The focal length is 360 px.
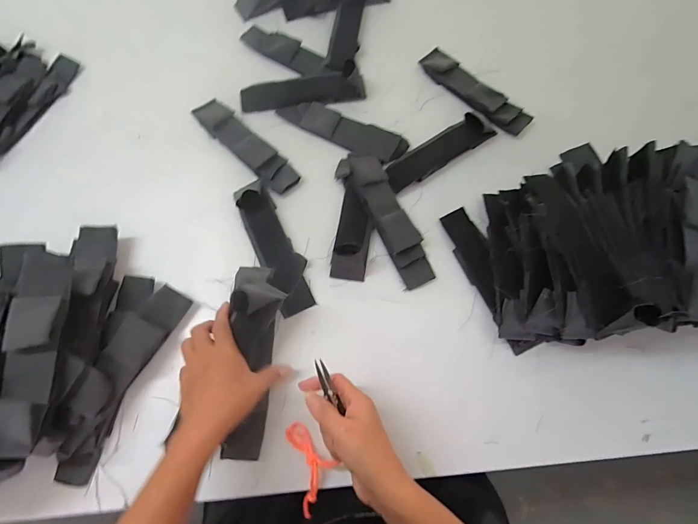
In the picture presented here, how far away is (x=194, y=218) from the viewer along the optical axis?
62.2 cm

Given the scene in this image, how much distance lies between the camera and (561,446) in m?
0.399

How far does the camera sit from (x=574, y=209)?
42.5 cm

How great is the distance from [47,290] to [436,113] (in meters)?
0.565

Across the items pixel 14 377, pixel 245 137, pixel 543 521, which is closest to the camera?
pixel 14 377

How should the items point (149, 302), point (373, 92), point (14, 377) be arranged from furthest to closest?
1. point (373, 92)
2. point (149, 302)
3. point (14, 377)

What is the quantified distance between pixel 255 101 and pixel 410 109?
0.247 metres

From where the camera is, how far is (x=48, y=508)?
385mm

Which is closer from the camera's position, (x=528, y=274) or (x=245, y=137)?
(x=528, y=274)

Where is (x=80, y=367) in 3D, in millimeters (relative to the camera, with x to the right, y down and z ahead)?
(-280, 110, 377)

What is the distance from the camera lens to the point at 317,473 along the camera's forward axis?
0.383 meters

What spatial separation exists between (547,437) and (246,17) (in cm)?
79.1

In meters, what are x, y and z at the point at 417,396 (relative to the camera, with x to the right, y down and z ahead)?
(0.082, 0.161, 0.430)

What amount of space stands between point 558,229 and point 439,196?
16.3 centimetres

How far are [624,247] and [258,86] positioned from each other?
0.552 metres

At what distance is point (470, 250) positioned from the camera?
479 mm

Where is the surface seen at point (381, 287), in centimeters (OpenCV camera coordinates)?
(4.2, 3.3, 47.1)

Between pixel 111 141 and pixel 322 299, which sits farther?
pixel 111 141

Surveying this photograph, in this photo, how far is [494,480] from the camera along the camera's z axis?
1.003 metres

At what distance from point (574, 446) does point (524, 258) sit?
21.6 cm

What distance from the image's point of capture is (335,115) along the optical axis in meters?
0.554

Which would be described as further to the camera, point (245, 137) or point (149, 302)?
point (245, 137)

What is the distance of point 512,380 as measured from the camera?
1.406 feet
